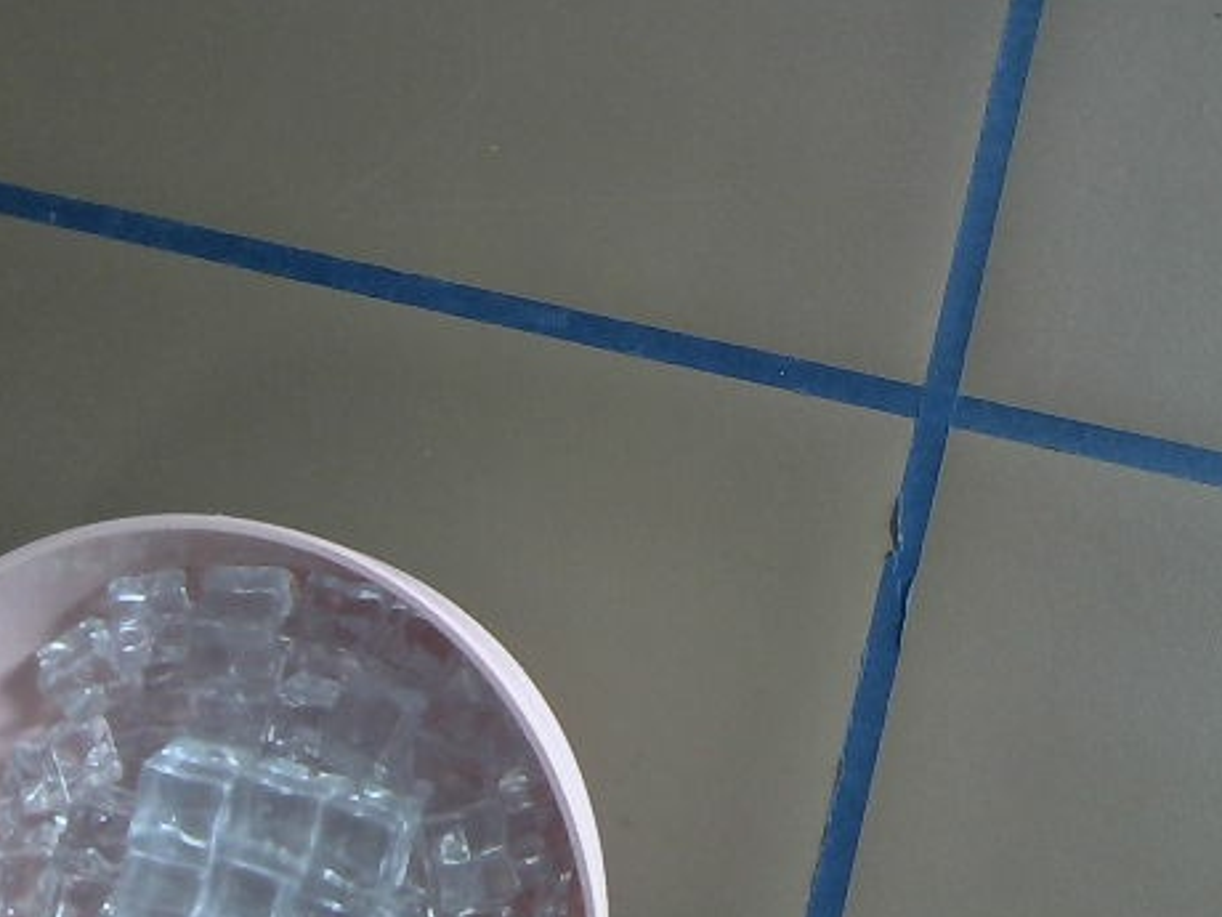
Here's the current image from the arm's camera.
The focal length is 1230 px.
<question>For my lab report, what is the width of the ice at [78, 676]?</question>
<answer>2.2cm</answer>
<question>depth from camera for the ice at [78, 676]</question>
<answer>32.7cm</answer>
